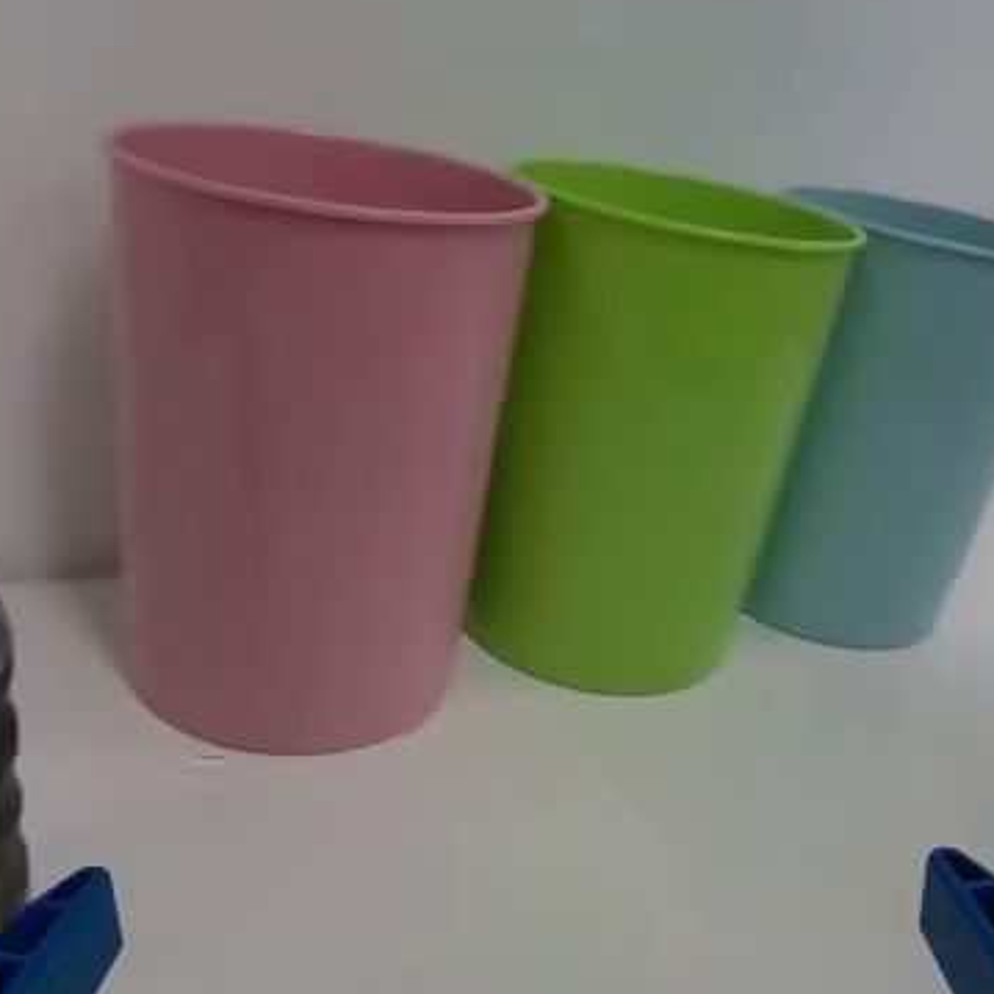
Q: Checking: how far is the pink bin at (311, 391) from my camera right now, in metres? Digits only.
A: 0.371
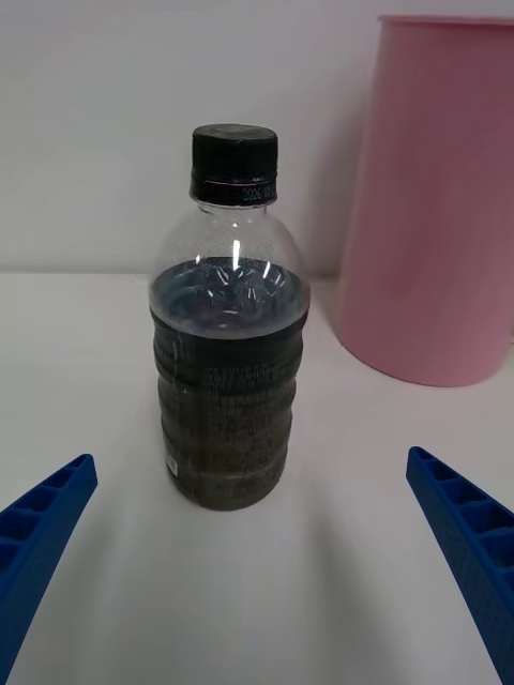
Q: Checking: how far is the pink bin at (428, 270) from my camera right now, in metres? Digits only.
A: 0.271
